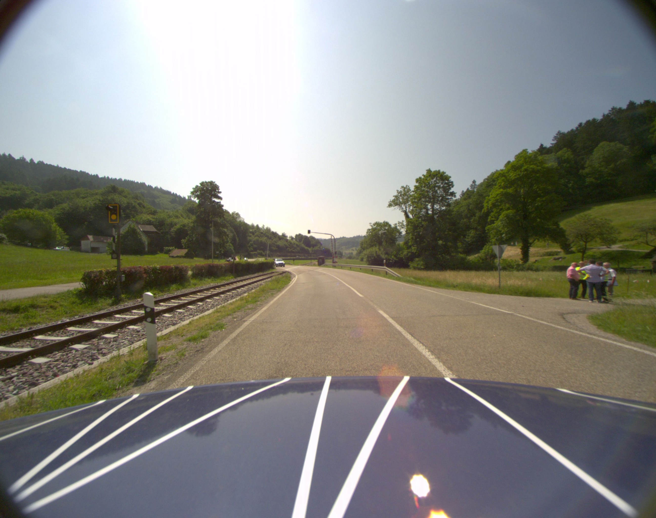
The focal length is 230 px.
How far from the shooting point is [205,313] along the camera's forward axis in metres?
8.01

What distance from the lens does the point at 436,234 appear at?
39621 millimetres

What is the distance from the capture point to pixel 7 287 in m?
11.4

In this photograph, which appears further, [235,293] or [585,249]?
[585,249]

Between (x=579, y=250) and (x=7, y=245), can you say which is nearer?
(x=579, y=250)

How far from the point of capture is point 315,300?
9.47 metres

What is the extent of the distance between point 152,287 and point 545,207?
181ft

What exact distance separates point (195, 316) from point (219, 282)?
10940 mm

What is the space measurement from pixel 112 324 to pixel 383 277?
1447 centimetres

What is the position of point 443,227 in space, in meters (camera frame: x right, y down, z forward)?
(20.22, -6.04, 40.78)

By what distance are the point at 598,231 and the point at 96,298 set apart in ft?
234

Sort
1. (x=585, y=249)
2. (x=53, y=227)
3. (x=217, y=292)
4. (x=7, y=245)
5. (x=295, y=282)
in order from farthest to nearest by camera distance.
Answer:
1. (x=53, y=227)
2. (x=7, y=245)
3. (x=585, y=249)
4. (x=295, y=282)
5. (x=217, y=292)

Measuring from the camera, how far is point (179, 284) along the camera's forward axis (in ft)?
49.1

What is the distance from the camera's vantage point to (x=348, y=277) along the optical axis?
700 inches

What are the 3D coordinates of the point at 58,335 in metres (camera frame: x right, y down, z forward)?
(-6.85, 1.88, 5.83)

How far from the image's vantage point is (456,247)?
132 feet

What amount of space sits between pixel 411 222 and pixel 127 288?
134ft

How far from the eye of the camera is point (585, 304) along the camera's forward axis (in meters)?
9.10

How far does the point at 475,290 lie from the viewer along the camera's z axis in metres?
11.4

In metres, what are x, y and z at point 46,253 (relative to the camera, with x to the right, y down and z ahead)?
(-67.58, -1.93, 54.97)

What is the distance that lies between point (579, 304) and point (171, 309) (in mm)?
15836

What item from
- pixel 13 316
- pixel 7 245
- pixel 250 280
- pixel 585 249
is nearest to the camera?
pixel 13 316

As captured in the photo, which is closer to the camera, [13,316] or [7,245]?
[13,316]
